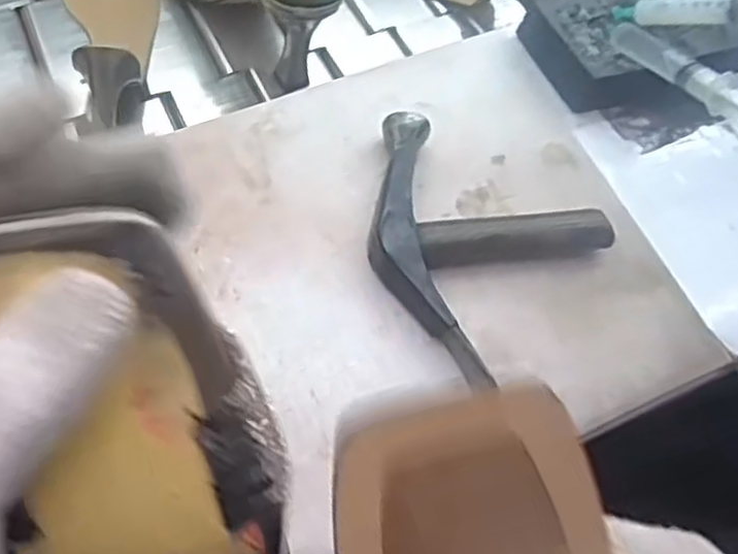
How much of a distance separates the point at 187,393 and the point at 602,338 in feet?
1.01

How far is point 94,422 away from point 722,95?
15.56 inches

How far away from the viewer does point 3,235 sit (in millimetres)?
161

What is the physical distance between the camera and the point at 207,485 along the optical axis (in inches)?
7.51

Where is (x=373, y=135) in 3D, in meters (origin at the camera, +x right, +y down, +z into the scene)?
(0.002, -0.089, 0.474)

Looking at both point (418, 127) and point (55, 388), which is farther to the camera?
point (418, 127)

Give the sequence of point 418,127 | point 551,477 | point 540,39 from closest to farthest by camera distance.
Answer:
point 551,477, point 418,127, point 540,39

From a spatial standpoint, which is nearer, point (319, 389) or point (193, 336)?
point (193, 336)

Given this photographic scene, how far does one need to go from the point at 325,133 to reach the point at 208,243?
11.2 cm

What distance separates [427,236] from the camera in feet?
1.43

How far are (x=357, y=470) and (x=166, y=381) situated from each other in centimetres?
5.5

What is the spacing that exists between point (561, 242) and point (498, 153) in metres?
0.08

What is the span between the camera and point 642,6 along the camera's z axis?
1.641 ft

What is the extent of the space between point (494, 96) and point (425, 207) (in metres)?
0.10

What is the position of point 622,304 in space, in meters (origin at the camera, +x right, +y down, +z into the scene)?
(0.135, 0.012, 0.452)

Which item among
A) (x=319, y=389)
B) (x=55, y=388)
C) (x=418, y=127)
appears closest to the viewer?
(x=55, y=388)

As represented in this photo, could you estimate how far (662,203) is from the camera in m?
0.49

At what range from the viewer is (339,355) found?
0.41 meters

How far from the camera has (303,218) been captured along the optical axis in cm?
44.2

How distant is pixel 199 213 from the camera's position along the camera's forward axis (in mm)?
417

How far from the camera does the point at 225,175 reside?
432mm

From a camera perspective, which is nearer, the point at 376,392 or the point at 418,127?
the point at 376,392

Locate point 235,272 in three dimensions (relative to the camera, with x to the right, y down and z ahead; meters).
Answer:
(-0.073, -0.002, 0.408)
